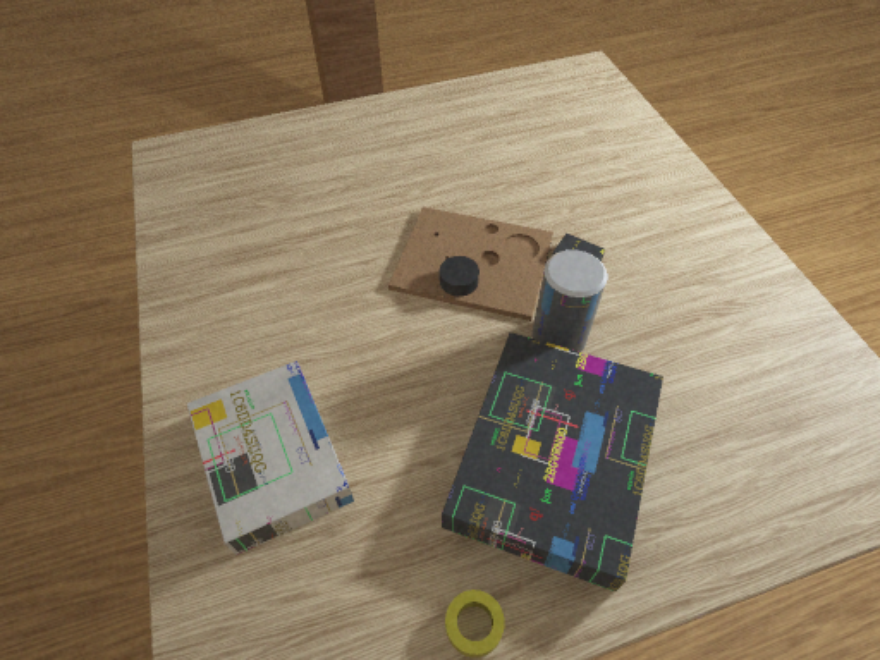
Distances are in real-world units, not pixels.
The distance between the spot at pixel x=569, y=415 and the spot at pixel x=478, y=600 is 8 inches.
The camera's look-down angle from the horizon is 54 deg.
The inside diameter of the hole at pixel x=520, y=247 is 2 inches.
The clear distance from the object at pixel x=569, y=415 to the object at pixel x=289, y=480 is 4 inches.
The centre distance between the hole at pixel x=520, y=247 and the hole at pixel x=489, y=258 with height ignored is 2 inches.
